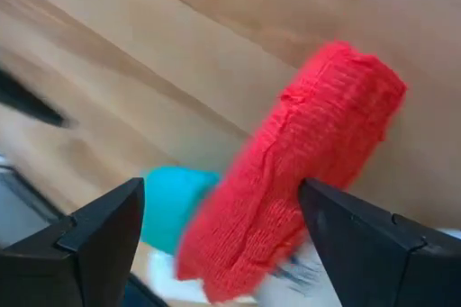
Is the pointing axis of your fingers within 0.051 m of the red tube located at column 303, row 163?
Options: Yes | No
Yes
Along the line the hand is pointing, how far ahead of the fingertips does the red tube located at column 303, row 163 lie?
0.008 m.
